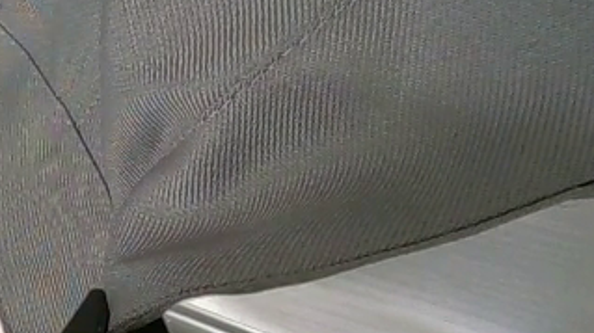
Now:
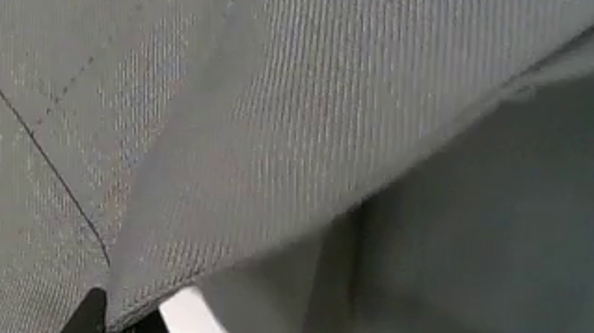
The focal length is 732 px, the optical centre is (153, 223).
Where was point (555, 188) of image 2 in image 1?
out of view
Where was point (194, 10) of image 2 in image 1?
out of view
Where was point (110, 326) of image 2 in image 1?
on the gripper
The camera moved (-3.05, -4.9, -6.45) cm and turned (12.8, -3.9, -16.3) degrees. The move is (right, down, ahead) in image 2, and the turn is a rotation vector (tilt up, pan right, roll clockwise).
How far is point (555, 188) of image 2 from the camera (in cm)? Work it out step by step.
Same point in image 1: out of view, so can't triangulate
Depth ≈ 16.3 cm
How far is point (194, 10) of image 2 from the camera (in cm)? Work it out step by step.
Same point in image 1: out of view, so can't triangulate
Depth ≈ 16.1 cm
